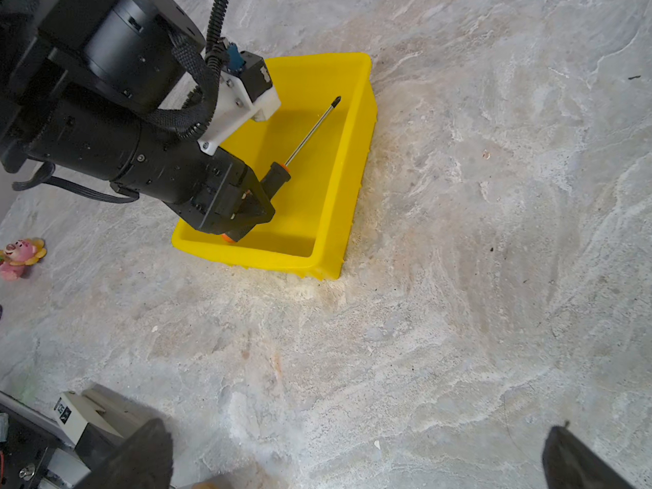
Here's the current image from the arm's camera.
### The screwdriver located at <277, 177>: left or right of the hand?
left

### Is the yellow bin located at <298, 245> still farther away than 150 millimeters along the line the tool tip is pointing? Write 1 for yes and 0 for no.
1

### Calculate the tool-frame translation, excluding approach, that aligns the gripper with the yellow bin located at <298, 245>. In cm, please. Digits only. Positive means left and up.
(8.2, -9.9)

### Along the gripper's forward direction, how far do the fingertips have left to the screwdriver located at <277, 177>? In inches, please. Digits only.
11.3

